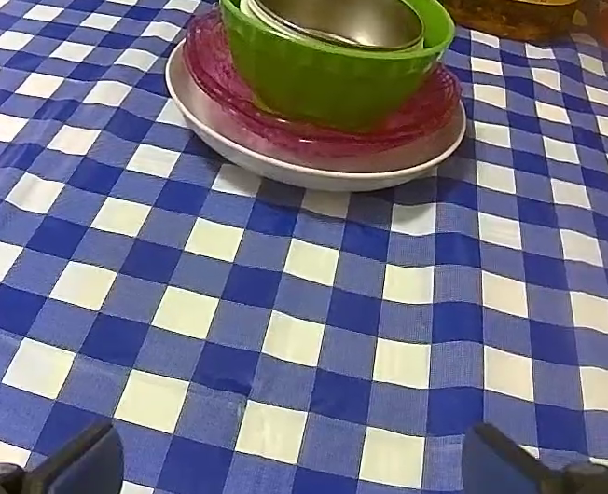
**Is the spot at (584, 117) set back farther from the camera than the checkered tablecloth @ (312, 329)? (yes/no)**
Yes.

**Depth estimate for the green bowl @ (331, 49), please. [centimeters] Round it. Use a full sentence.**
In camera coordinates, the green bowl @ (331, 49) has a depth of 36 centimetres.

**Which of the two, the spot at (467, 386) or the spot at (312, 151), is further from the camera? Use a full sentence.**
Of the spot at (467, 386) and the spot at (312, 151), the one farther from the camera is the spot at (312, 151).

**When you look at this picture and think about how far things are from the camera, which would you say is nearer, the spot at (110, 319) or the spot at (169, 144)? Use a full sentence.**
Of the two, the spot at (110, 319) and the spot at (169, 144), the one nearest the camera is the spot at (110, 319).

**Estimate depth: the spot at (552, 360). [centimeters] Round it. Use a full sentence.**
Seen from the camera, the spot at (552, 360) lies at a depth of 34 centimetres.

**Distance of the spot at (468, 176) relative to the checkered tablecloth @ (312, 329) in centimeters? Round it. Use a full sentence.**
A string stretched from the checkered tablecloth @ (312, 329) to the spot at (468, 176) would measure 17 centimetres.

